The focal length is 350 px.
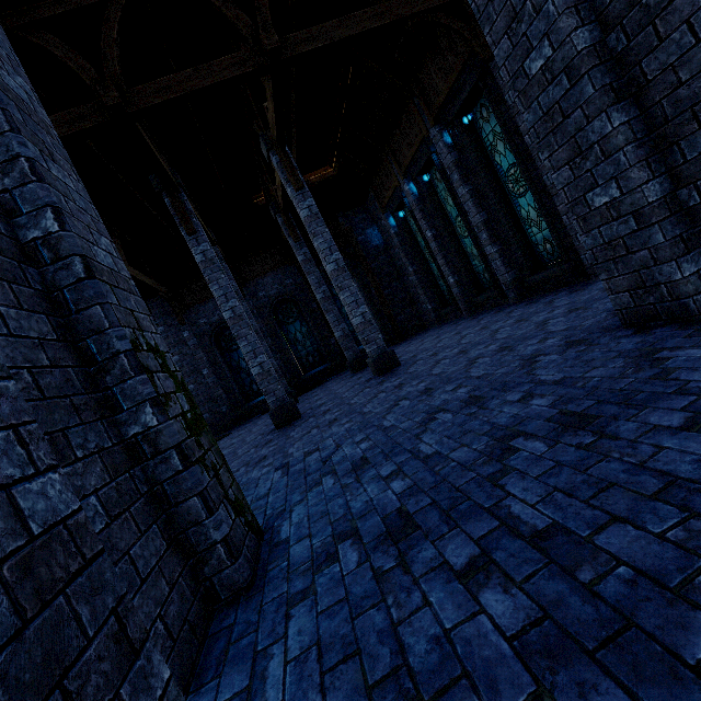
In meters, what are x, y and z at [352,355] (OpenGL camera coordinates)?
(0.06, -0.19, -13.61)

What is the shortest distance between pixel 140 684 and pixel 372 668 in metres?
0.88

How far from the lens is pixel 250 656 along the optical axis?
1877mm

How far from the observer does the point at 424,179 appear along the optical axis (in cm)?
1259

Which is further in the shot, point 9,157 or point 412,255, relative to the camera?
point 412,255

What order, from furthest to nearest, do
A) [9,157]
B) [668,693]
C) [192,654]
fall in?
1. [9,157]
2. [192,654]
3. [668,693]

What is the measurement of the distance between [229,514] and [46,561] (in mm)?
1717

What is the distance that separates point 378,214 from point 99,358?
53.4 ft

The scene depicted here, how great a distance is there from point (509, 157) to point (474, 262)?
3.91 meters

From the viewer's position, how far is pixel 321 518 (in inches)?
120

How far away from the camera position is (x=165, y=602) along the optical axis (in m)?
2.00

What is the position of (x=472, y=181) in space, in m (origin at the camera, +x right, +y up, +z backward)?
(3.58, 4.96, -10.27)

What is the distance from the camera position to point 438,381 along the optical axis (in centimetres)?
577

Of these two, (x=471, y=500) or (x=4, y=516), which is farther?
(x=471, y=500)

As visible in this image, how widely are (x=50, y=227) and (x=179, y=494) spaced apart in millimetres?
2034

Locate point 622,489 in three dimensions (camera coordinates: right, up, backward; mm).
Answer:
(1362, -693, -1754)

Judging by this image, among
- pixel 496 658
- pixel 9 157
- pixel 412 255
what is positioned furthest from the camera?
pixel 412 255

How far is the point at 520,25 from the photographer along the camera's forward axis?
3465 millimetres

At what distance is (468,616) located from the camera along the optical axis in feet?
4.90

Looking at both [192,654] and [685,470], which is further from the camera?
[192,654]

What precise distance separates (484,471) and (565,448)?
21.5 inches

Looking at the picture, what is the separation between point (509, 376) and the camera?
4285 millimetres

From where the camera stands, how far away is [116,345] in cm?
243
